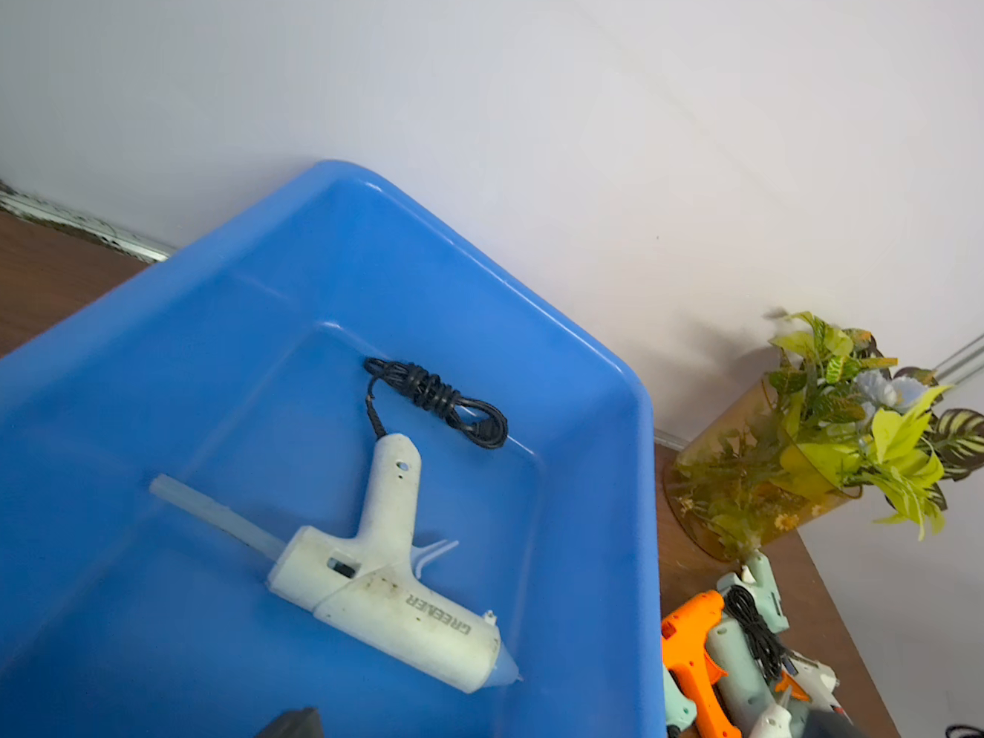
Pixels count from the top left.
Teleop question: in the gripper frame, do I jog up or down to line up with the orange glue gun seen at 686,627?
You'd move down.
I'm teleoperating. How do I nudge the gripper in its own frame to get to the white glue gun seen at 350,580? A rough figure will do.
Move the gripper 0.11m left, 0.11m down and 0.15m forward.
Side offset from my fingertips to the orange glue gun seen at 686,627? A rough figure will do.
Maybe 0.12m right.
